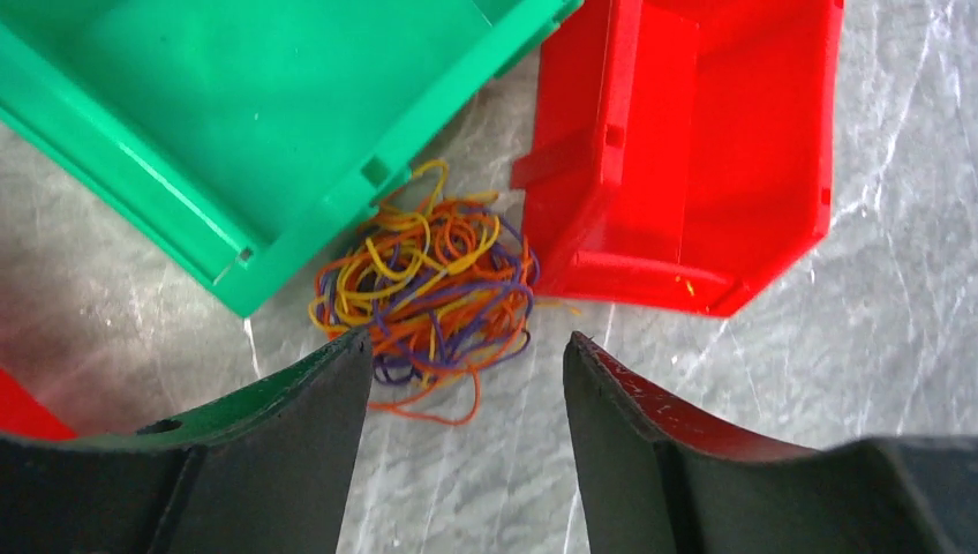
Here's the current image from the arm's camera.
* **the red bin at (705, 151) side-to-side offset:** right 123 millimetres
* **the green bin at (265, 115) left or right of hand:** left
